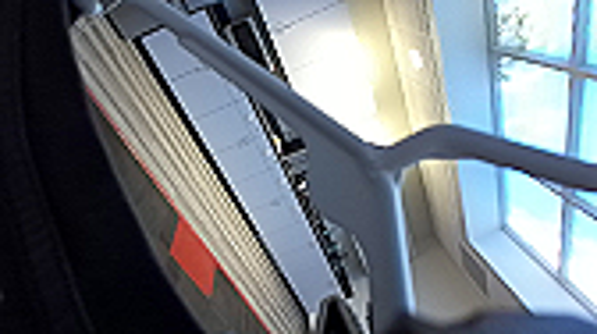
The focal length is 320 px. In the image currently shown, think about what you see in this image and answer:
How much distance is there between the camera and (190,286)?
310.6 centimetres
